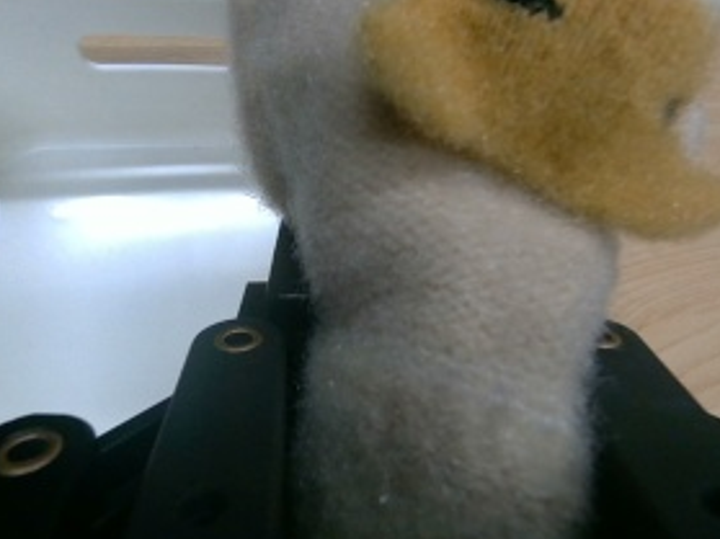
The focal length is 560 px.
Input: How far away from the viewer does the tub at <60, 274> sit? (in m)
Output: It's roughly 0.248 metres from the lens.
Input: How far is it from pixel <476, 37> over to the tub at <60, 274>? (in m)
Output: Roughly 0.239 metres in a straight line.
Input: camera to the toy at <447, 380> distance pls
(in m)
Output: 0.062 metres, roughly.
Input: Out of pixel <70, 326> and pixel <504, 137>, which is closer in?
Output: Pixel <504, 137> is in front.
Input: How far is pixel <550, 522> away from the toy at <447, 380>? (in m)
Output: Looks like 0.019 metres.
